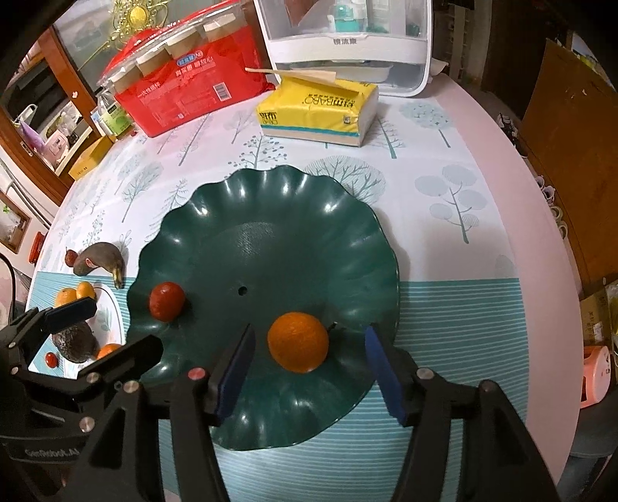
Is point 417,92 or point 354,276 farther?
point 417,92

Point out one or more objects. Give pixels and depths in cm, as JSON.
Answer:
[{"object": "orange", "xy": [297, 342], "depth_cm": 12.8}, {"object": "red tomato", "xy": [167, 300], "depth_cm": 16.7}, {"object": "yellow tissue pack", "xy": [321, 108], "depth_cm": 21.2}, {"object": "dark green scalloped plate", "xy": [270, 216], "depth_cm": 21.0}]

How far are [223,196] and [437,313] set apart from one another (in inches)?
8.55

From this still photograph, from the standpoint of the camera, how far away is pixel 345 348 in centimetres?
14.4

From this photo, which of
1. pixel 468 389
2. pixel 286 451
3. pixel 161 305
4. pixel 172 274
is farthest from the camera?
pixel 172 274

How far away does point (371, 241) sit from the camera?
0.547 ft

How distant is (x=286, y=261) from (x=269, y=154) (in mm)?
153

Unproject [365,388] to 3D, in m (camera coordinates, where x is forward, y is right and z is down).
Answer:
(0.123, 0.033, 0.072)

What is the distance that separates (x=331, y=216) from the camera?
189mm

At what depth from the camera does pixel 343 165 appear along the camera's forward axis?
0.767ft

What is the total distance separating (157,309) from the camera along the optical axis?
0.17m

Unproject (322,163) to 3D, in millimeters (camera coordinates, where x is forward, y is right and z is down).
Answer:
(239, 14, -110)

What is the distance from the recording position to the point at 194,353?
17.0 cm

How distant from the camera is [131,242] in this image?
24.6 centimetres

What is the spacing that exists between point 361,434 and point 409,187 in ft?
0.72

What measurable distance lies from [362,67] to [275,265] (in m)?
0.32

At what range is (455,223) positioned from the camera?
0.19 m

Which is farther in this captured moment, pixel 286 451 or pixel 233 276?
pixel 233 276
